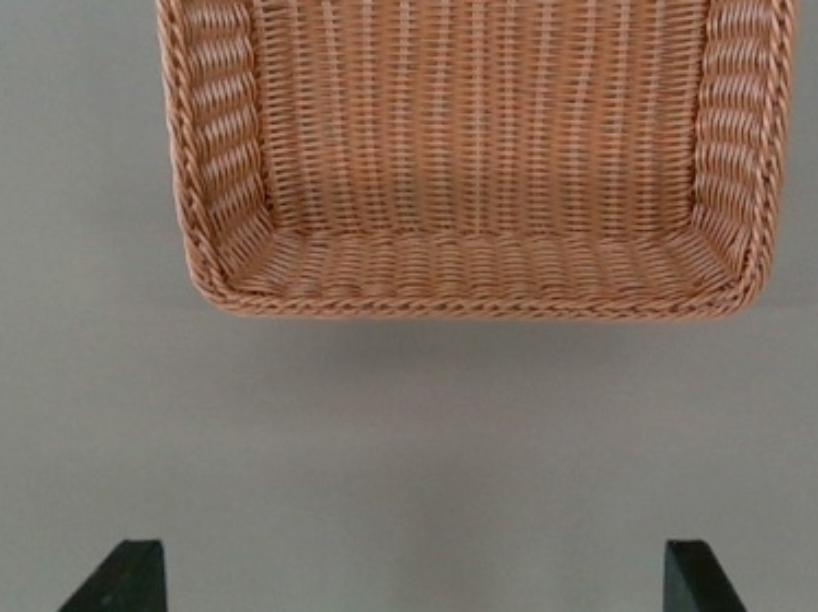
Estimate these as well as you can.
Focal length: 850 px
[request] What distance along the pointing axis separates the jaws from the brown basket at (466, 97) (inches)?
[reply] 14.6 in or so.
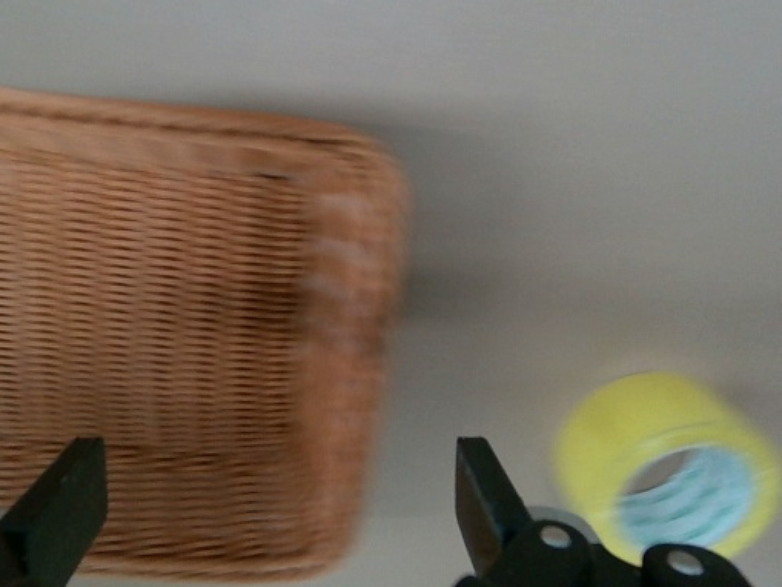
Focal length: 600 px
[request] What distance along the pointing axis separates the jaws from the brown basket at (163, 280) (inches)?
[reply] 6.0 in or so.
